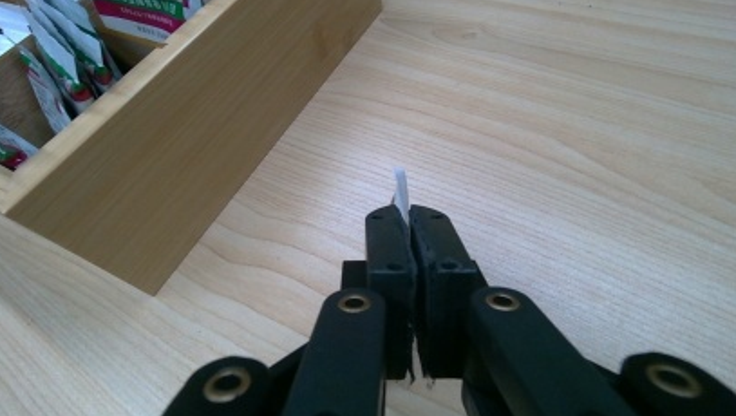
Operator: At what distance from the camera does the surface at (35,123) appear? Round it.
Robot: 18 cm
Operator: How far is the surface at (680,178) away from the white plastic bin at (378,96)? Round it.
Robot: White plastic bin not visible
Operator: pale tabletop visible?
Robot: Yes
